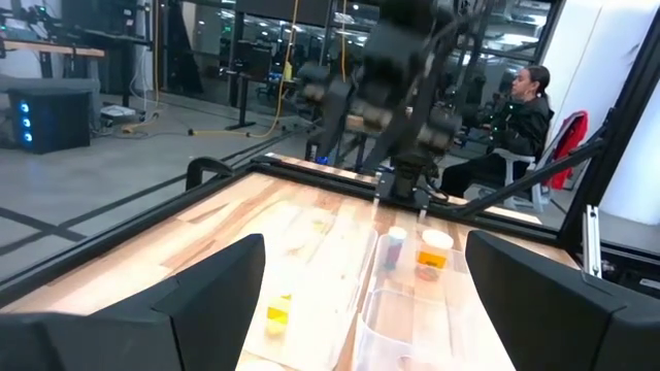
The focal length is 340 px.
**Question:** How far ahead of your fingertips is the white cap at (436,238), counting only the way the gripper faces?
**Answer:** Approx. 352mm.

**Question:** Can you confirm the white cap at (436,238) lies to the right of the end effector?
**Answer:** Yes.

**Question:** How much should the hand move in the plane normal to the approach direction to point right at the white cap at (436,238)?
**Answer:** 145mm right, then 187mm down.

